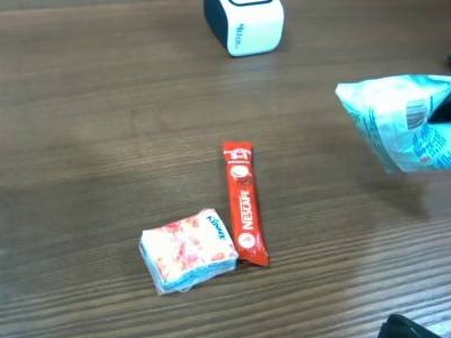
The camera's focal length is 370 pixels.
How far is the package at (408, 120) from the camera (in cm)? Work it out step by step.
Physical size ≈ 8.2 cm
Edges: (405, 75), (412, 172)
Size in pixels = √((412 − 405)² + (172 − 75)²) = 97 px
Depth = focal length × physical size / size in pixels = 370 × 8.2 / 97 = 31.3 cm
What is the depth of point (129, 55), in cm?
52.1
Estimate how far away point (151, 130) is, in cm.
43.0
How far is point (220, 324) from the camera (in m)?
0.30
